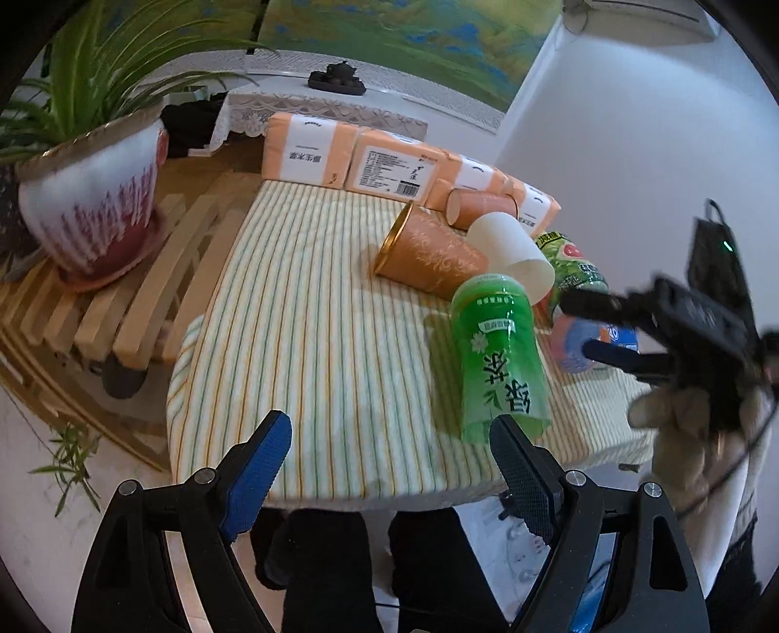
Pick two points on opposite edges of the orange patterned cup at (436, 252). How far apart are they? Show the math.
True span: about 5.9 cm
Edge pixels: (416, 289), (450, 230)
Span in pixels = sqrt((450 - 416)^2 + (289 - 230)^2) = 68 px
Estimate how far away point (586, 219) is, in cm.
101.1
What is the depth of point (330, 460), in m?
0.161
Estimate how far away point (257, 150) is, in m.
1.045
